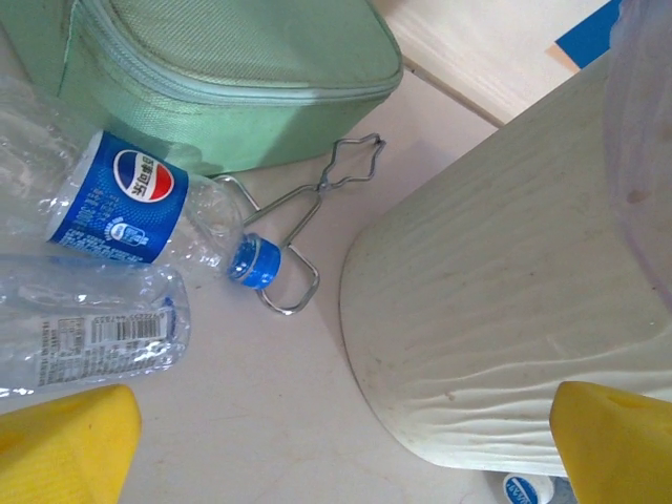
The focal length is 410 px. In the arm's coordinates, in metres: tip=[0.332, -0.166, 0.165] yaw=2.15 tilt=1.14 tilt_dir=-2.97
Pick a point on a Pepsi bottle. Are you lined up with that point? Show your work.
Pepsi bottle: at (126, 205)
Spot straight below the gripper: (140, 452)
Error right in the image ~ -0.043 m
Error up in the image ~ 0.090 m
Image right, in the arm's axes = (cos(yaw), sin(yaw)) = (cos(2.15), sin(2.15)) = (-0.547, 0.837)
Image up, in the arm's axes = (-sin(yaw), cos(yaw)) = (-0.837, -0.547)
Move = error right * image right + error up * image up = -0.043 * (-0.547, 0.837) + 0.090 * (-0.837, -0.547) = (-0.052, -0.085) m
Target = tip + move = (0.332, -0.166) + (-0.052, -0.085) = (0.280, -0.251) m
Distance to move = sqrt((-0.052)**2 + (-0.085)**2) = 0.100 m
Lined up (within 0.02 m)? 0.100 >= 0.02, so no
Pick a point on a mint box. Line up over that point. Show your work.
Mint box: at (231, 74)
Spot straight below the gripper: (140, 452)
Error right in the image ~ -0.022 m, after correcting for the viewing angle (in raw pixels, the point is right of the landing spot)
Error up in the image ~ 0.155 m
Image right, in the arm's axes = (cos(yaw), sin(yaw)) = (cos(2.15), sin(2.15)) = (-0.547, 0.837)
Image up, in the arm's axes = (-sin(yaw), cos(yaw)) = (-0.837, -0.547)
Move = error right * image right + error up * image up = -0.022 * (-0.547, 0.837) + 0.155 * (-0.837, -0.547) = (-0.118, -0.103) m
Target = tip + move = (0.332, -0.166) + (-0.118, -0.103) = (0.214, -0.269) m
Distance to move = sqrt((-0.118)**2 + (-0.103)**2) = 0.157 m
Lined up already (within 0.02 m)? 0.157 >= 0.02, so no
